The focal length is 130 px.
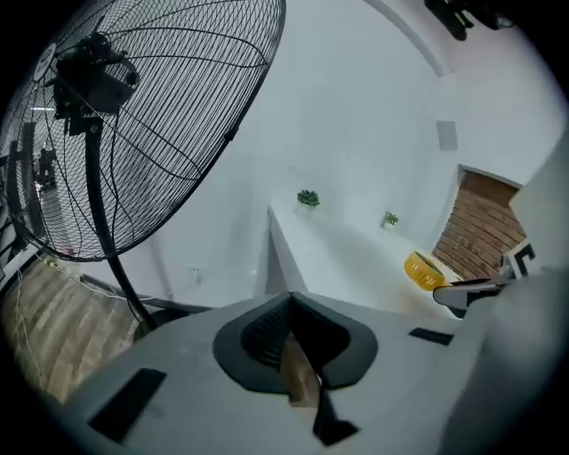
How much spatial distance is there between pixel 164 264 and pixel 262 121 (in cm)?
68.0

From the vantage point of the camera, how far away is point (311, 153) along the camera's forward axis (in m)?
0.429

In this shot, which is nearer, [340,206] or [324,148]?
[324,148]

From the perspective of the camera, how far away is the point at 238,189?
1.391 ft

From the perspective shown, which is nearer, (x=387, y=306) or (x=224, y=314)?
(x=224, y=314)

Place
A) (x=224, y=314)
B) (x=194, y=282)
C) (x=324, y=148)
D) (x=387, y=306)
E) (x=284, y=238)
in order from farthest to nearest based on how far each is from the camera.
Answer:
(x=194, y=282)
(x=324, y=148)
(x=284, y=238)
(x=387, y=306)
(x=224, y=314)

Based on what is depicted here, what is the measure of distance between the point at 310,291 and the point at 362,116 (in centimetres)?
63.6

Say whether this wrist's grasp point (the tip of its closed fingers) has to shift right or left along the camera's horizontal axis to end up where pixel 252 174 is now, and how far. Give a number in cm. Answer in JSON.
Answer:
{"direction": "left", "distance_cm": 12.0}

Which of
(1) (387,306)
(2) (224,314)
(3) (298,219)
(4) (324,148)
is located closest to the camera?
(2) (224,314)

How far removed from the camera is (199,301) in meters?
0.595

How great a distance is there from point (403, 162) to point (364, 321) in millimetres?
845

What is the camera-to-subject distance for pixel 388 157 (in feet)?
1.654

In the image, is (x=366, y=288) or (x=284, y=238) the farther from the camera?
(x=284, y=238)

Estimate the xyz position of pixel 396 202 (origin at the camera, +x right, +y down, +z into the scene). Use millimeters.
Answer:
(625, -148, 635)

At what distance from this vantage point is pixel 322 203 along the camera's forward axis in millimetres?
524

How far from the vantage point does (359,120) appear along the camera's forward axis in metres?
0.405

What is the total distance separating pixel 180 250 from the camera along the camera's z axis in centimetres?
45.4

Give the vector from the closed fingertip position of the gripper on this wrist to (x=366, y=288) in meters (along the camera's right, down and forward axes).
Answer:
(0.120, 0.043, 0.075)

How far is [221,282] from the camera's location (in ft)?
1.874

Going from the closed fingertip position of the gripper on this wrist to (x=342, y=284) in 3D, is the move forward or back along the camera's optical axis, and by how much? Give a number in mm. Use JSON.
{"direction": "forward", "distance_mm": 73}

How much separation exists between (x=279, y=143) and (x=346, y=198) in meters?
0.350

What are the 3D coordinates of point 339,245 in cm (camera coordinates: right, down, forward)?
(12.4, 4.2, 30.3)

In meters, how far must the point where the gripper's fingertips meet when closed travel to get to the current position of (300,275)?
0.078

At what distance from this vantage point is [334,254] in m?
0.260

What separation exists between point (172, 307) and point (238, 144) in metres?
0.907

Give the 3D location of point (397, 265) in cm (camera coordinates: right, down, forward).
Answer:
(29.4, 9.9, 28.9)

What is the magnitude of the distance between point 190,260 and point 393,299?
2.157 feet
